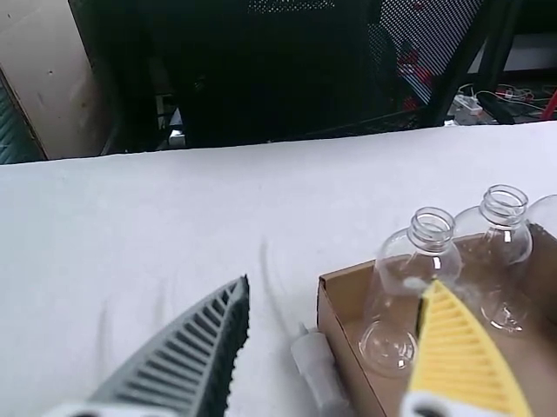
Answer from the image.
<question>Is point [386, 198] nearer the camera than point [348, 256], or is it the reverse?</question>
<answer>point [348, 256]</answer>
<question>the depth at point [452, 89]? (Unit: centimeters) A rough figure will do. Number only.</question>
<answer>56</answer>
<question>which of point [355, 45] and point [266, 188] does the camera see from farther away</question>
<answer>point [355, 45]</answer>
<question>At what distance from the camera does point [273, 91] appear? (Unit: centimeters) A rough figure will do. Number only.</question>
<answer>57</answer>
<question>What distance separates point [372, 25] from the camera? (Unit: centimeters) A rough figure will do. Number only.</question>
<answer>51</answer>
